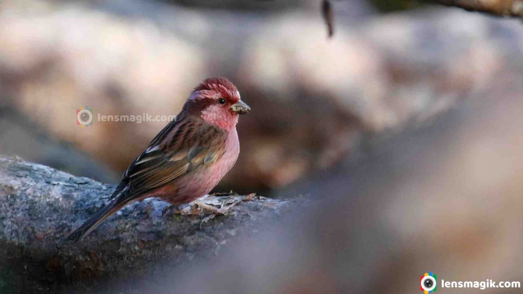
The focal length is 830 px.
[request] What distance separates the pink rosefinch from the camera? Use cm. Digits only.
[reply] 52.1
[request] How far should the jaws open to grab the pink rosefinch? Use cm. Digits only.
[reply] 4.8
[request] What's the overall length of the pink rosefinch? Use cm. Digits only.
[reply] 13.9
